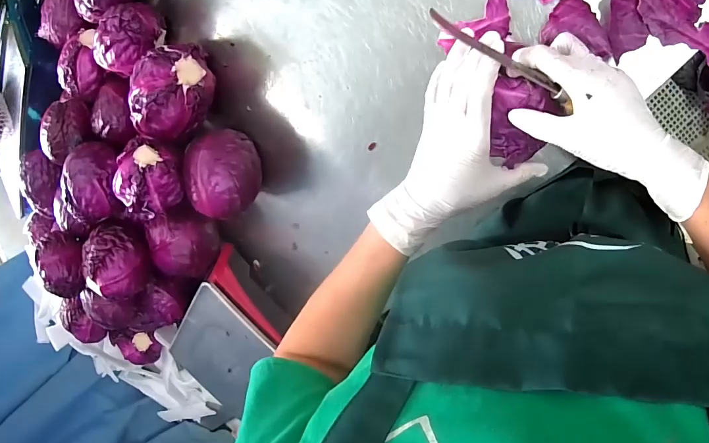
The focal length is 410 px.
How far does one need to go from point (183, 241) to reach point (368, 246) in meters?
0.30

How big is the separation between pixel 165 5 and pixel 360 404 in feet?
1.89

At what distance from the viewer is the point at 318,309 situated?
0.35m

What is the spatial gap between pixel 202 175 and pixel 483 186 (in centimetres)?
31.7

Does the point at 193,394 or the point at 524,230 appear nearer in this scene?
the point at 524,230

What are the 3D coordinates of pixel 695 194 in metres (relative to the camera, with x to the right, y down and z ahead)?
(0.234, -0.014, 0.207)

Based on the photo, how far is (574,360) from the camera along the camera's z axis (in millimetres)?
178

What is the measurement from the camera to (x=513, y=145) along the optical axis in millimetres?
319

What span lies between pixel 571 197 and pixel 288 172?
1.144 feet

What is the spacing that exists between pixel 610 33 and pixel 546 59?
13.6 cm

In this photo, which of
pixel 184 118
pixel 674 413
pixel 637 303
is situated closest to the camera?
pixel 674 413

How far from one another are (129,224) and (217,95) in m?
0.23

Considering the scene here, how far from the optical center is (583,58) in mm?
240

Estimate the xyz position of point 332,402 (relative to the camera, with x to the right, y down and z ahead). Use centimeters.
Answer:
(-1.6, 10.6, 22.2)

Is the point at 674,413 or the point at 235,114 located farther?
the point at 235,114

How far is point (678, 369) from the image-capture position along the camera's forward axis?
0.502ft

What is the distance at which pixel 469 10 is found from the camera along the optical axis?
0.36 m

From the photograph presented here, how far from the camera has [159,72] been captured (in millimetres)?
419

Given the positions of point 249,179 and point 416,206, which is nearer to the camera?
point 416,206

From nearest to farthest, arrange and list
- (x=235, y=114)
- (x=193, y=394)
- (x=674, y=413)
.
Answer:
(x=674, y=413), (x=235, y=114), (x=193, y=394)

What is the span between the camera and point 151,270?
56.3 cm

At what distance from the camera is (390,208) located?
1.120 ft

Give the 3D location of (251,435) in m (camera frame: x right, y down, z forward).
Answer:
(-0.076, 0.145, 0.243)
